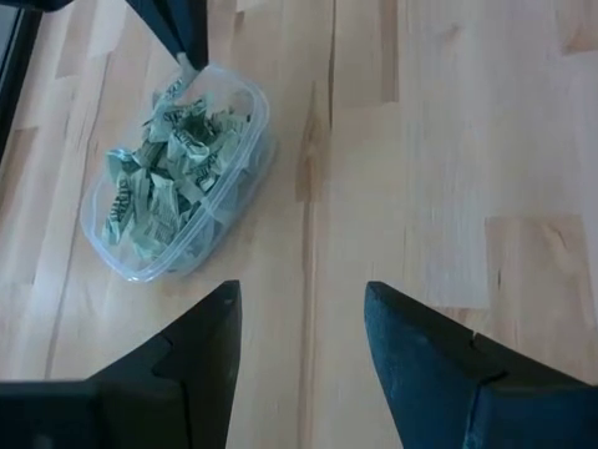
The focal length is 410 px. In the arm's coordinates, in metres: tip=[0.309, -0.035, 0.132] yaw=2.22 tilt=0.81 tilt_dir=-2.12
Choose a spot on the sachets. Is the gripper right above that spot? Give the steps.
Sachets: pixel (165, 175)
Spot straight below the gripper: (373, 347)
Error right in the picture ~ -0.116 m
Error up in the picture ~ 0.109 m
Picture right, in the arm's axes = (cos(yaw), sin(yaw)) = (cos(2.22), sin(2.22)) = (-0.605, 0.797)
Picture up, in the arm's axes = (-sin(yaw), cos(yaw)) = (-0.797, -0.605)
Move = error right * picture right + error up * picture up = -0.116 * (-0.605, 0.797) + 0.109 * (-0.797, -0.605) = (-0.017, -0.158) m
Target = tip + move = (0.309, -0.035) + (-0.017, -0.158) = (0.292, -0.193) m
Distance to move = sqrt((-0.017)**2 + (-0.158)**2) = 0.159 m
Lined up (within 0.02 m)? 0.159 >= 0.02, so no
